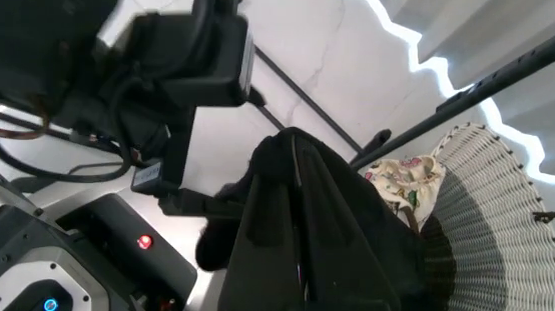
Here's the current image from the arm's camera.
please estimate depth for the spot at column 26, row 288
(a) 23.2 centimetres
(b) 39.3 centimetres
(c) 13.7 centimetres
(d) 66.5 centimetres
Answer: b
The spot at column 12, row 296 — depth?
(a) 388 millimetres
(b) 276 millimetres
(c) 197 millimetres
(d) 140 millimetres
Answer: a
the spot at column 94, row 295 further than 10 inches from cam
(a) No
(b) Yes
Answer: b
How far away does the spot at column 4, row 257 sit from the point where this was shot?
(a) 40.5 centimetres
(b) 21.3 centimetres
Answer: a
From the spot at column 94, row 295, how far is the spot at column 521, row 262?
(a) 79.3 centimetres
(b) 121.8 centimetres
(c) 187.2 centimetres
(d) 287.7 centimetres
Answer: a
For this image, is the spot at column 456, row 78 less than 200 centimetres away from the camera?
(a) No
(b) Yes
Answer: b
